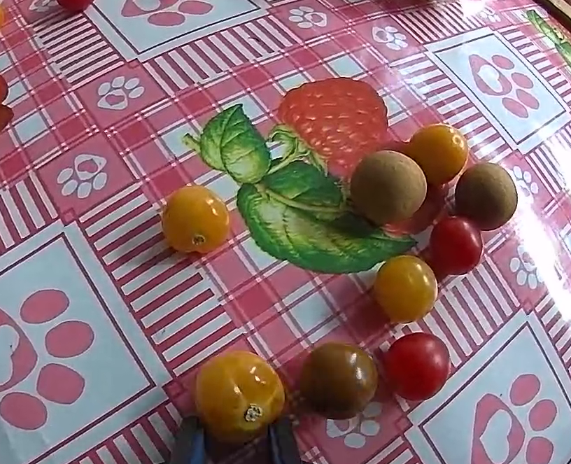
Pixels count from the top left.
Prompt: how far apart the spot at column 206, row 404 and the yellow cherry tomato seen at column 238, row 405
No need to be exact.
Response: 1 centimetre.

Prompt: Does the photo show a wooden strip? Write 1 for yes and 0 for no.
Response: 0

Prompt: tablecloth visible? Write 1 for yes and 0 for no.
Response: 1

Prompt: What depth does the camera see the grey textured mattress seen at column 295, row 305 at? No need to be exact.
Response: Not in this picture.

